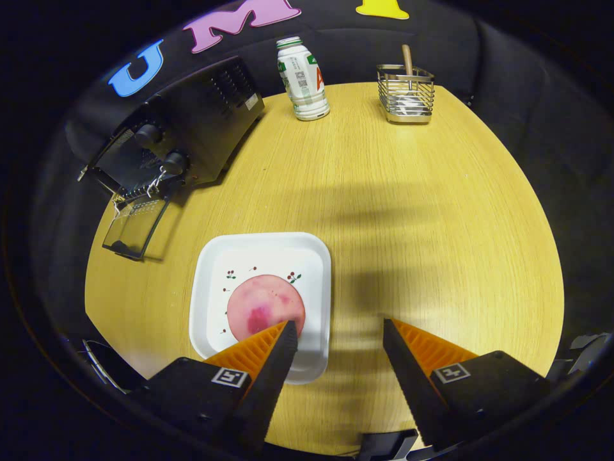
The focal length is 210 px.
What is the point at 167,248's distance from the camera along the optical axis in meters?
0.287

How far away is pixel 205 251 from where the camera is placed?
227 millimetres

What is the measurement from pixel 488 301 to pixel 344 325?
0.143 metres

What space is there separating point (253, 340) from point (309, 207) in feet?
0.549

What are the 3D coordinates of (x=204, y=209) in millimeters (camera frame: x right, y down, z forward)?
(-158, -38, 293)

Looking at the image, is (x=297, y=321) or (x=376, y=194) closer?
(x=297, y=321)

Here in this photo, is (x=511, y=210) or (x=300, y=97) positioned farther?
(x=300, y=97)

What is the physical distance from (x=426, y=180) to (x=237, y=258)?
24.0 cm

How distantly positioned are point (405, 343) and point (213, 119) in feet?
1.189

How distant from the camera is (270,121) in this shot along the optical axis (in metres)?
0.365

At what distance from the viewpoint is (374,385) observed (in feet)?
0.429

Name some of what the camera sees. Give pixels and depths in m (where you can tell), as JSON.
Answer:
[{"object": "wire basket", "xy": [407, 95]}, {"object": "white square plate", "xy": [208, 301], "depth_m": 0.213}, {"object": "white bottle", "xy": [303, 80]}, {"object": "black toaster oven", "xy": [194, 125], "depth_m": 0.214}, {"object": "table", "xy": [412, 210], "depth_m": 0.196}]

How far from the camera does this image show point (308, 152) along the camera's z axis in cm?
28.1

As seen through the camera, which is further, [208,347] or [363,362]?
[208,347]

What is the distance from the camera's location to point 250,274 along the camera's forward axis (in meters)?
0.215

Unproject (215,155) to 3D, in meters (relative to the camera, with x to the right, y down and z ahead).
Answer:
(-0.138, -0.125, 0.271)

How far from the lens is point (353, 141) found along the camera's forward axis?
0.268 metres

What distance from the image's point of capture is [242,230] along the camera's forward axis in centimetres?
24.9
